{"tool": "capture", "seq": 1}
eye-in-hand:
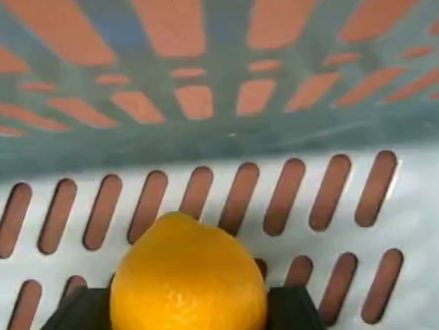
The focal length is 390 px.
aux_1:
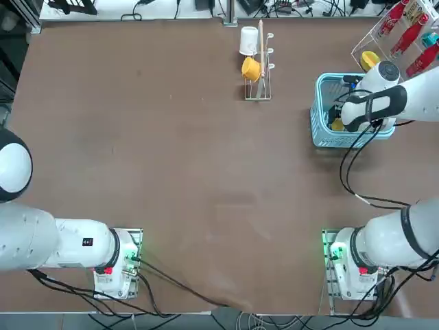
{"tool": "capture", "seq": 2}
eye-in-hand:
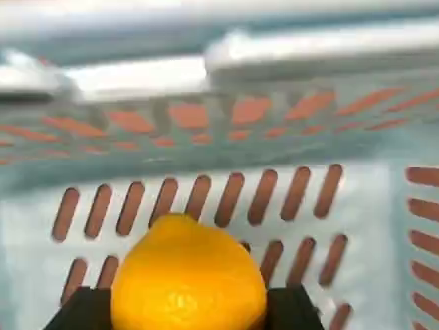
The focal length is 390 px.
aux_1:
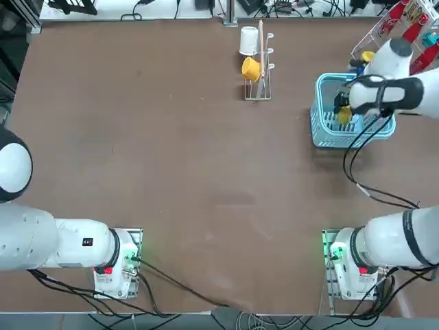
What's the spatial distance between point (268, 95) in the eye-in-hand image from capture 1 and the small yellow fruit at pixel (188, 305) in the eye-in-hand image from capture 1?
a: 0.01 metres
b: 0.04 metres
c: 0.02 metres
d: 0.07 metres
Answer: d
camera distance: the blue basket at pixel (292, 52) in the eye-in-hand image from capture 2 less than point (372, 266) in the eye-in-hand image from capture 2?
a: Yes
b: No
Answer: a
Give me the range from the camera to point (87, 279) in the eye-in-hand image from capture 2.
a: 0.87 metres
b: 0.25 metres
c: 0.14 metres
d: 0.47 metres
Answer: b
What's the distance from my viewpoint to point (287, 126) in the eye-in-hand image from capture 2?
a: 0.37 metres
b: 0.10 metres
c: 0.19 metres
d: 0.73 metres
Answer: c
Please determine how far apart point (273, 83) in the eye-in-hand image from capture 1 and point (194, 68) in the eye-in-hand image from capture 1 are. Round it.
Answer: 0.03 metres
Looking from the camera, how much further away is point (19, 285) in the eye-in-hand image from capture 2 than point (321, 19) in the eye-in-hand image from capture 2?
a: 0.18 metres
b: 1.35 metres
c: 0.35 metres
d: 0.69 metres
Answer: a
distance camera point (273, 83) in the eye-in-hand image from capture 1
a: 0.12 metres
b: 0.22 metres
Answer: a
